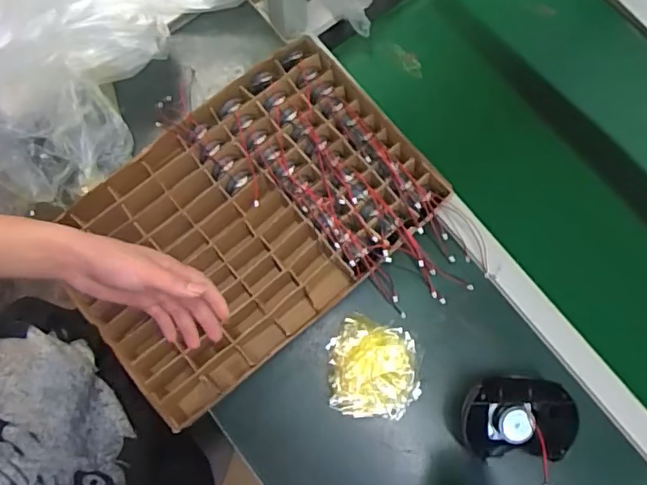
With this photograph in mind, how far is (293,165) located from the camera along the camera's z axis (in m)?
0.71

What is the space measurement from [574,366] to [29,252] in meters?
0.66

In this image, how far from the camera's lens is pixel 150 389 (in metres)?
0.66

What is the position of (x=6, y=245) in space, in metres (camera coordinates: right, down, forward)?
(-0.271, 0.003, 0.461)

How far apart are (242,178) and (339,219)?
140mm

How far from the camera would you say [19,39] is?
0.68m

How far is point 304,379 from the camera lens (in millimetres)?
709

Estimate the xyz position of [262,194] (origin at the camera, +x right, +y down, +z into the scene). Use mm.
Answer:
(-80, -63, 706)

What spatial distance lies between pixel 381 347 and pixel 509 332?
0.692 feet

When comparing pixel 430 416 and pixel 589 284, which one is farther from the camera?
pixel 589 284

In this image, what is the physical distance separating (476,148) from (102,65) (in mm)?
584

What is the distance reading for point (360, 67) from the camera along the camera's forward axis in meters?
0.84

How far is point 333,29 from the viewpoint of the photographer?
2.959 feet

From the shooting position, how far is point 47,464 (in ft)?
1.12

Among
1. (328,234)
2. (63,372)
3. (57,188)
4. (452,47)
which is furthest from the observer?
(452,47)

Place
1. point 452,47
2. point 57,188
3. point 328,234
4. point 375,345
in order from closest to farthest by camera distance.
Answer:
point 375,345
point 328,234
point 57,188
point 452,47

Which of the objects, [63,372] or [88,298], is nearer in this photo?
[63,372]

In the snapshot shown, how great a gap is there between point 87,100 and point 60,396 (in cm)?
49.5

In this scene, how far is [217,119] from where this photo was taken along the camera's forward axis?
73.0cm

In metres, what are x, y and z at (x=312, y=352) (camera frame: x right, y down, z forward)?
(-0.014, 0.146, 0.711)

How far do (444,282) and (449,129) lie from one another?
1.004 feet

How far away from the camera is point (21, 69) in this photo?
681mm

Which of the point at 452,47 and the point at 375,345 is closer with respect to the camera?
the point at 375,345
